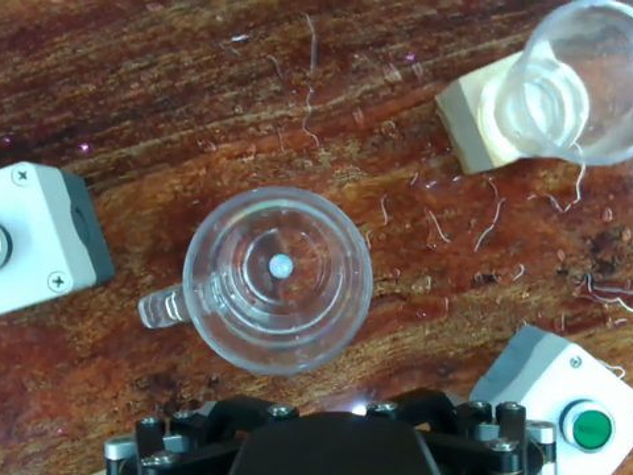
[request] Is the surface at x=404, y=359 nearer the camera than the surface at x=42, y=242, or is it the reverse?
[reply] The surface at x=42, y=242.
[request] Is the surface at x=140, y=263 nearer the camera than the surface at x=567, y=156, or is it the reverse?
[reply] The surface at x=567, y=156.
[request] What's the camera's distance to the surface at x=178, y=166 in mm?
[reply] About 416mm.
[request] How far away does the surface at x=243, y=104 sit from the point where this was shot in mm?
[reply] About 416mm.
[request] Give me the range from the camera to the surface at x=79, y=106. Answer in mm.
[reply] About 412mm.
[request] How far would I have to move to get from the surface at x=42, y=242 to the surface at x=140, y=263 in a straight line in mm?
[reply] About 92mm.
